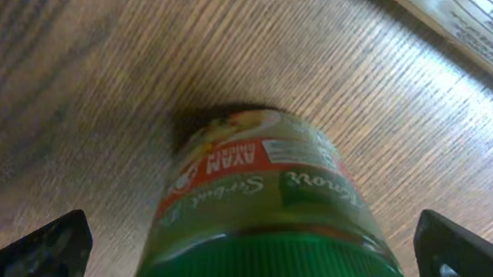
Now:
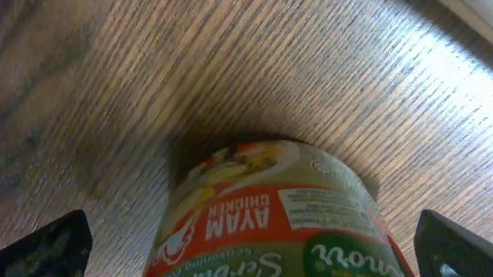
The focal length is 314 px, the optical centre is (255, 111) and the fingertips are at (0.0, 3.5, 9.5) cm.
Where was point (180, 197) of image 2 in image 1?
[182, 155]
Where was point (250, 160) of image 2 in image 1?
[240, 123]
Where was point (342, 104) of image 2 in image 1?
[315, 80]
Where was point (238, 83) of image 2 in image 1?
[229, 63]
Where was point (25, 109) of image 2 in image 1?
[54, 87]
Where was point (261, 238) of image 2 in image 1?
[248, 169]
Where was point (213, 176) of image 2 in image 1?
[210, 135]
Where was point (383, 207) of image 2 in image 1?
[356, 172]
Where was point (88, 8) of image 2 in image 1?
[108, 2]
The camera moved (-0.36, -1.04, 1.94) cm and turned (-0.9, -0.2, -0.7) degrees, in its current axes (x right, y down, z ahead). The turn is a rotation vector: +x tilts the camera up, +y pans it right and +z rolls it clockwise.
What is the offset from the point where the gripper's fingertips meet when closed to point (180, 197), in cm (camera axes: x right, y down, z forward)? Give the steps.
Same point in image 1: (182, 155)
Lens distortion: small
Without the rotation = (182, 155) rotated by (0.9, 0.2, 0.7) degrees = (183, 149)
Disparity in y = 149 - 197 = -48 px
Pixels from centre = 149 - 111 = 38 px
Depth = (focal length · move down - pixels from centre · move ahead) / disparity = (314 · (-1.04) - 38 · 1.94) / (-48) = (-326.56 - 73.72) / (-48) = -400.28 / (-48) = 8.3 cm
Right of the camera = (x - centre x) · depth / focal length = (180 - 255) · 8.3 / 314 = -2.0 cm
Down from the camera = (y - centre y) · depth / focal length = (197 - 111) · 8.3 / 314 = 2.3 cm
Offset = (right, down, depth) - fingertips = (-2.0, 2.3, 8.3) - (0.0, 3.5, 9.5) = (-2.0, -1.2, -1.2) cm
Would the fingertips close on that exact spot? maybe
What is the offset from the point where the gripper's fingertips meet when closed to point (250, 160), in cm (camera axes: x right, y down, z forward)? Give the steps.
Same point in image 1: (240, 123)
Lens distortion: small
Without the rotation = (240, 123) rotated by (0.9, 0.2, 0.7) degrees = (241, 118)
Disparity in y = 118 - 160 = -42 px
Pixels from centre = 118 - 111 = 7 px
Depth = (focal length · move down - pixels from centre · move ahead) / disparity = (314 · (-1.04) - 7 · 1.94) / (-42) = (-326.56 - 13.58) / (-42) = -340.14 / (-42) = 8.1 cm
Right of the camera = (x - centre x) · depth / focal length = (250 - 255) · 8.1 / 314 = -0.1 cm
Down from the camera = (y - centre y) · depth / focal length = (160 - 111) · 8.1 / 314 = 1.3 cm
Offset = (right, down, depth) - fingertips = (-0.1, 1.3, 8.1) - (0.0, 3.5, 9.5) = (-0.1, -2.2, -1.4) cm
Would the fingertips close on that exact spot? no
